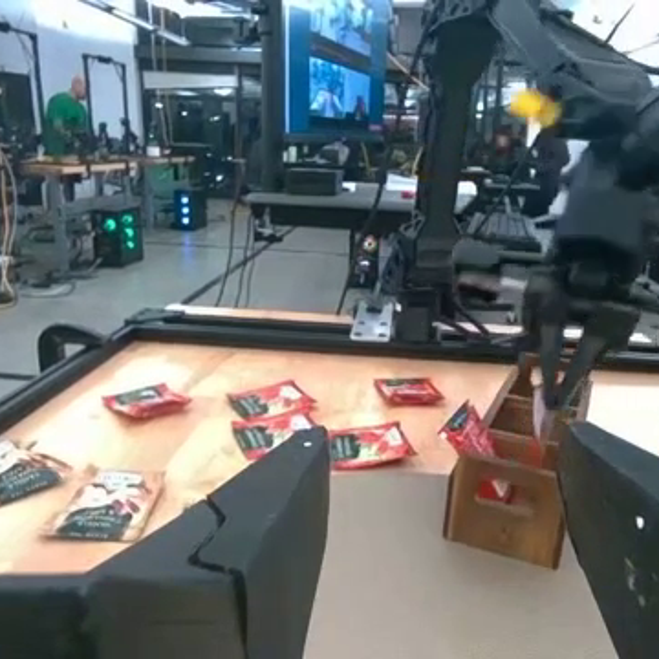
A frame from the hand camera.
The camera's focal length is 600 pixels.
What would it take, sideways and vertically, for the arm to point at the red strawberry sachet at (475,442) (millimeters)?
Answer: 52 to the right; 155 down
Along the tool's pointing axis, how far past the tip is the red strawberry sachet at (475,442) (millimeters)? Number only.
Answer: 266
